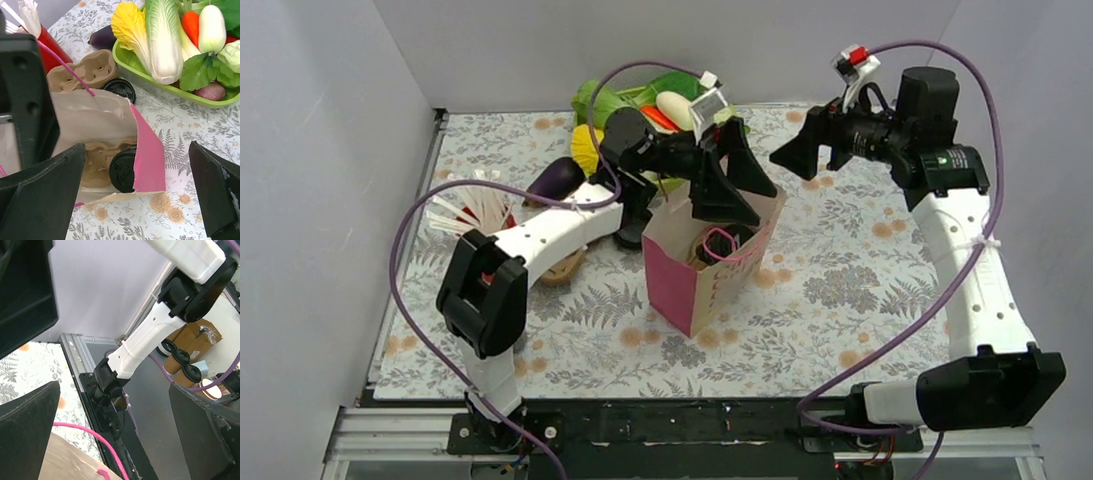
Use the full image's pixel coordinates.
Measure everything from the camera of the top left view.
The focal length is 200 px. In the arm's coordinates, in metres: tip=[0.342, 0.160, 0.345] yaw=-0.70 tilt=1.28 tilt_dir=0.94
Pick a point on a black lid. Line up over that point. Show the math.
Black lid: at (123, 170)
Spot straight below the gripper: (172, 186)
Error right in the image ~ -0.078 m
Error up in the image ~ 0.019 m
Image right, in the arm's axes = (cos(yaw), sin(yaw)) = (cos(-0.70), sin(-0.70)) = (0.765, -0.644)
Image up, in the arm's axes = (-sin(yaw), cos(yaw)) = (0.644, 0.765)
Move = error right * image right + error up * image up = -0.078 * (0.765, -0.644) + 0.019 * (0.644, 0.765) = (-0.047, 0.065) m
Target = tip + move = (0.342, 0.160) + (-0.047, 0.065) = (0.295, 0.225) m
Length of the move = sqrt((-0.047)**2 + 0.065**2) = 0.080 m
Already lined up (within 0.02 m)? 0.080 >= 0.02, so no
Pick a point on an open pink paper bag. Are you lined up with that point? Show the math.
Open pink paper bag: at (149, 150)
Spot straight below the gripper: (172, 186)
Error right in the image ~ -0.014 m
Error up in the image ~ 0.032 m
Image right, in the arm's axes = (cos(yaw), sin(yaw)) = (cos(-0.70), sin(-0.70)) = (0.765, -0.644)
Image up, in the arm's axes = (-sin(yaw), cos(yaw)) = (0.644, 0.765)
Move = error right * image right + error up * image up = -0.014 * (0.765, -0.644) + 0.032 * (0.644, 0.765) = (0.010, 0.033) m
Target = tip + move = (0.342, 0.160) + (0.010, 0.033) = (0.352, 0.193) m
Length of the move = sqrt(0.010**2 + 0.033**2) = 0.034 m
Lined up (within 0.02 m)? 0.034 >= 0.02, so no
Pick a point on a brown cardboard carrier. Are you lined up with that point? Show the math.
Brown cardboard carrier: at (93, 162)
Spot straight below the gripper: (172, 186)
Error right in the image ~ -0.166 m
Error up in the image ~ 0.048 m
Image right, in the arm's axes = (cos(yaw), sin(yaw)) = (cos(-0.70), sin(-0.70)) = (0.765, -0.644)
Image up, in the arm's axes = (-sin(yaw), cos(yaw)) = (0.644, 0.765)
Move = error right * image right + error up * image up = -0.166 * (0.765, -0.644) + 0.048 * (0.644, 0.765) = (-0.096, 0.144) m
Target = tip + move = (0.342, 0.160) + (-0.096, 0.144) = (0.246, 0.304) m
Length of the move = sqrt((-0.096)**2 + 0.144**2) = 0.173 m
Lined up (within 0.02 m)? 0.173 >= 0.02, so no
